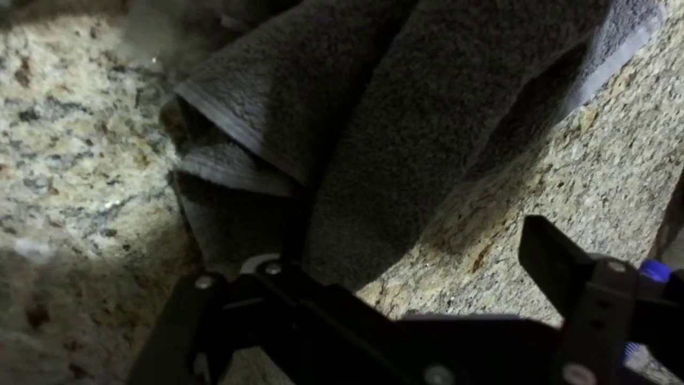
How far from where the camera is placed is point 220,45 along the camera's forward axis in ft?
0.60

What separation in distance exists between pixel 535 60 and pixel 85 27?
18.3 cm

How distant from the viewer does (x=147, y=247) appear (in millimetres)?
206

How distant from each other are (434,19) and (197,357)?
14.8 cm

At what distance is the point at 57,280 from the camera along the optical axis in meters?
0.15

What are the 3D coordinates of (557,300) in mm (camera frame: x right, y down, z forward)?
(74, 37, 136)

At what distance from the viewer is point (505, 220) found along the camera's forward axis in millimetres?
349

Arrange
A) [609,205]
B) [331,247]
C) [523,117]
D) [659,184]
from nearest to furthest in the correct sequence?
[331,247] < [523,117] < [609,205] < [659,184]

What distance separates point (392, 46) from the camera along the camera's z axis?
171mm

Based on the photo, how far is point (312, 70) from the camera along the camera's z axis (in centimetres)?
17.1

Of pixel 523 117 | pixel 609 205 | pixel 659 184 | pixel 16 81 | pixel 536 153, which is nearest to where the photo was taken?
pixel 16 81

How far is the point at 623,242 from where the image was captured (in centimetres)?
48.5

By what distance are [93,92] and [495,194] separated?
0.28m

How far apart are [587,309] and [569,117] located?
28.7 centimetres

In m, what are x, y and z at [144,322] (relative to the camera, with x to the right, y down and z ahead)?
(-0.091, 0.059, 0.178)

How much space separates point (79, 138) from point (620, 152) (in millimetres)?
449

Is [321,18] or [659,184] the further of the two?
[659,184]

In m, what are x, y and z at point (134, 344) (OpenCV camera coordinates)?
(-0.087, 0.062, 0.162)

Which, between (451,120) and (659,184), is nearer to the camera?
(451,120)

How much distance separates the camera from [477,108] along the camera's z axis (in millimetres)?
169

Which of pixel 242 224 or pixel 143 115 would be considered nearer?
pixel 143 115

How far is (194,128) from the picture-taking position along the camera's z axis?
18.9 cm
